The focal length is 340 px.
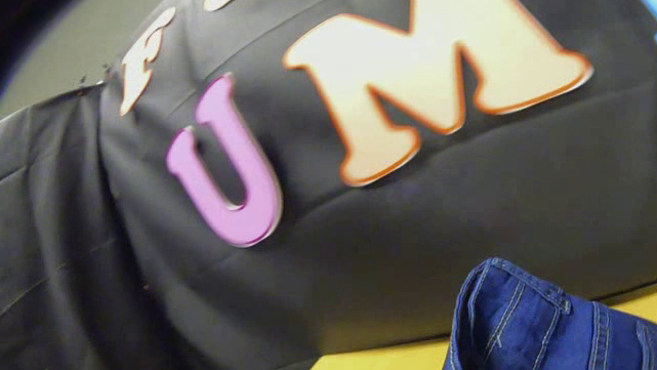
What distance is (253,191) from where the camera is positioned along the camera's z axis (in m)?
0.617

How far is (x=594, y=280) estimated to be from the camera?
13.37 inches

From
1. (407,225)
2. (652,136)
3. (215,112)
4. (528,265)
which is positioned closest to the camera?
(652,136)

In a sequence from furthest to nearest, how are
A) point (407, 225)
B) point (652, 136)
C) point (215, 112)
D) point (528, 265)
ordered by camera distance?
point (215, 112)
point (407, 225)
point (528, 265)
point (652, 136)

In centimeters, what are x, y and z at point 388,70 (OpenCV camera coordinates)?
(7.5, -20.2, 47.4)

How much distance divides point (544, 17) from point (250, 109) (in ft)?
1.680

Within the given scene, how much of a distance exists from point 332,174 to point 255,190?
0.536 feet

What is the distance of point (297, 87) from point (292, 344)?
0.620 m

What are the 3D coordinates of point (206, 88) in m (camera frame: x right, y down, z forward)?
(-0.286, -0.248, 0.658)

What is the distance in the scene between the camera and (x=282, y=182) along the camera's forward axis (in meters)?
0.595

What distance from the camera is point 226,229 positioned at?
686 millimetres

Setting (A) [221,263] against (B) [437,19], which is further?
(A) [221,263]

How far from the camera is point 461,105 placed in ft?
1.384

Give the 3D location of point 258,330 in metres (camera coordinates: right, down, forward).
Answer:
(-0.196, 0.378, 0.729)

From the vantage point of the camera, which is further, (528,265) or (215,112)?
(215,112)

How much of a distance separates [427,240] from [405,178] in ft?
0.370

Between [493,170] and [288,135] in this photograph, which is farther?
[288,135]

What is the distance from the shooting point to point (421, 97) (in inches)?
17.77

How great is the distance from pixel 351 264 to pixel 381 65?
1.245 ft

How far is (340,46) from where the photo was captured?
1.682 feet

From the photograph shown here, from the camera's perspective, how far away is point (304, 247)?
599mm

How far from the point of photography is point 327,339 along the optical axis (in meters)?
0.641

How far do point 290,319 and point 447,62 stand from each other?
0.634 metres
